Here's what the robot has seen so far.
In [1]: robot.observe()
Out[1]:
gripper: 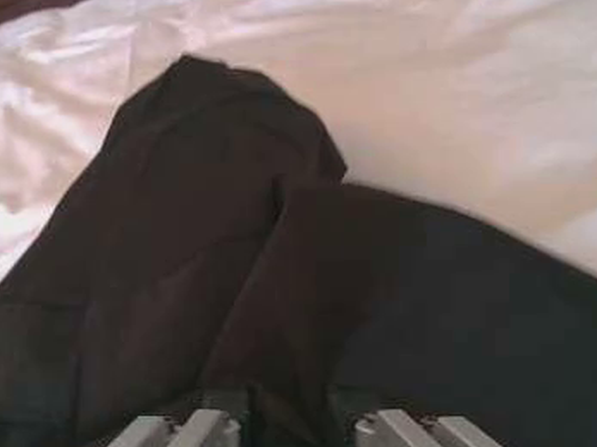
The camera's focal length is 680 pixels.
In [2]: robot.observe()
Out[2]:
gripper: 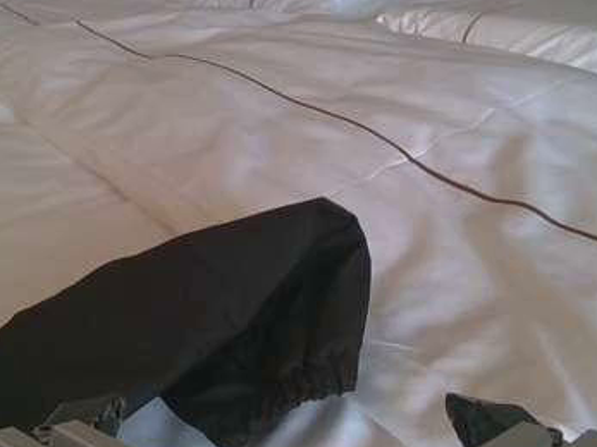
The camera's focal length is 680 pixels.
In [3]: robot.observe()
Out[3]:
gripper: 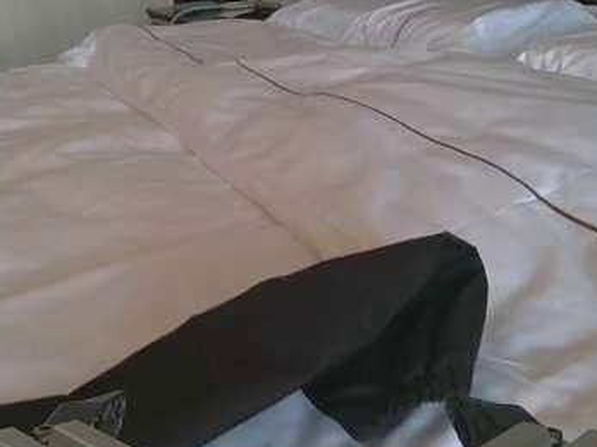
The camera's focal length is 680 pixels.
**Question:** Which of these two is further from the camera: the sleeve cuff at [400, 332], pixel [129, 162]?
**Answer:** Pixel [129, 162] is the more distant one.

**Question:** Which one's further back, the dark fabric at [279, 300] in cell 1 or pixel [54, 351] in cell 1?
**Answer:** Pixel [54, 351] in cell 1 is farther.

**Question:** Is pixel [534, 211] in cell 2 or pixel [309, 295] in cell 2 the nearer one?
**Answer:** Pixel [309, 295] in cell 2 sits closer.

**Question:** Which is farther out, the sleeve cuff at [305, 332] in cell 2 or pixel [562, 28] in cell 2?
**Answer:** Probably pixel [562, 28] in cell 2.

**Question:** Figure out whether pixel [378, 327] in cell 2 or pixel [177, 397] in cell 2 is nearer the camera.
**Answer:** Pixel [177, 397] in cell 2 is closer.

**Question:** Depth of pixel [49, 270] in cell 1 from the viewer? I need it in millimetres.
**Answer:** Somewhere near 347 millimetres.

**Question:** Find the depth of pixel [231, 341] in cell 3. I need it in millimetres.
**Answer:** It's about 416 millimetres away.

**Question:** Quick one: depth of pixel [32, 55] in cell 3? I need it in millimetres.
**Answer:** 3454 millimetres from the camera.

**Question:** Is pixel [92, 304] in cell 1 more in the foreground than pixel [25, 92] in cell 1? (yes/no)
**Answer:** yes

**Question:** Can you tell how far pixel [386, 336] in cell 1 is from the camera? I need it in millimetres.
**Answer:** 247 millimetres from the camera.

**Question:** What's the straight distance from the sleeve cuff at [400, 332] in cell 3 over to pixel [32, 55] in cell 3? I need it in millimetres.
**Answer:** About 3480 millimetres.

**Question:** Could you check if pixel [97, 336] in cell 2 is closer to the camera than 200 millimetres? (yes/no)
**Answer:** no

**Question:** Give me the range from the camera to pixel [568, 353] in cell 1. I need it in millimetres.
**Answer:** Close to 237 millimetres.

